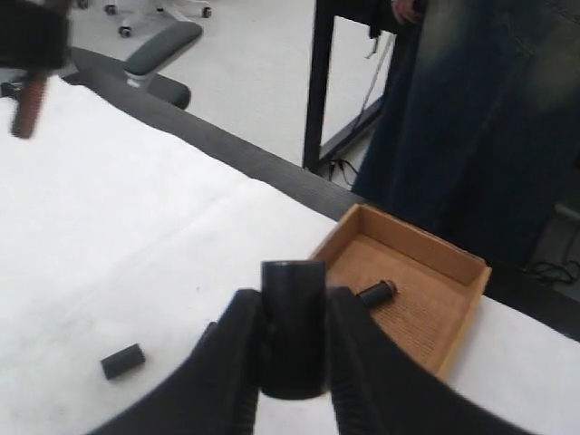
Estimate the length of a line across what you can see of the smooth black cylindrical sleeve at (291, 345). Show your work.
True span ≈ 3.2 cm
Edge pixels: (291, 261), (291, 400)
Apparent span = 400 − 261 = 139 px
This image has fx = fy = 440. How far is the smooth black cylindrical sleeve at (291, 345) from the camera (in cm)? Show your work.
Distance from the camera = focal length × true span / apparent span = 440 × 3.2 / 139 = 10.1 cm
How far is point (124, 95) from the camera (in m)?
0.74
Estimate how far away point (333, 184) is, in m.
0.61
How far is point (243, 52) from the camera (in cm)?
253.9
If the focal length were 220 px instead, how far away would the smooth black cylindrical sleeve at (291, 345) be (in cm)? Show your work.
Distance from the camera = focal length × true span / apparent span = 220 × 3.2 / 139 = 5.1 cm
